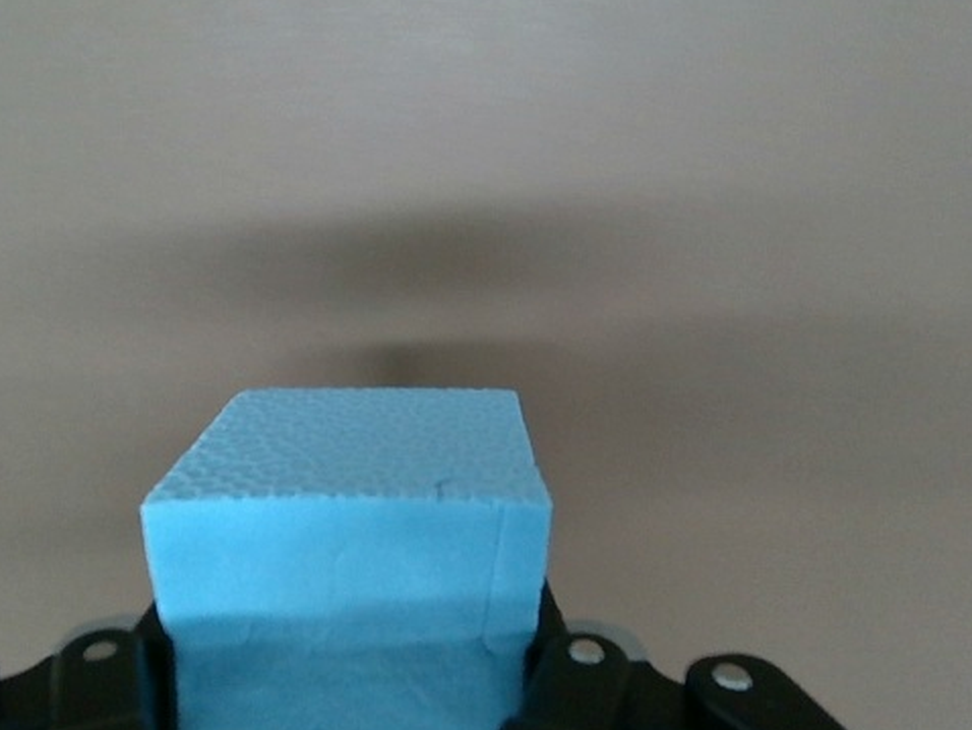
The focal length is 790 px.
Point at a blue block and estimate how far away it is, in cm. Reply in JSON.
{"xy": [348, 541], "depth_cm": 12.1}
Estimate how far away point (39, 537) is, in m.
0.281
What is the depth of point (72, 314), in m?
0.260
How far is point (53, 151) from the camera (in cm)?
24.8
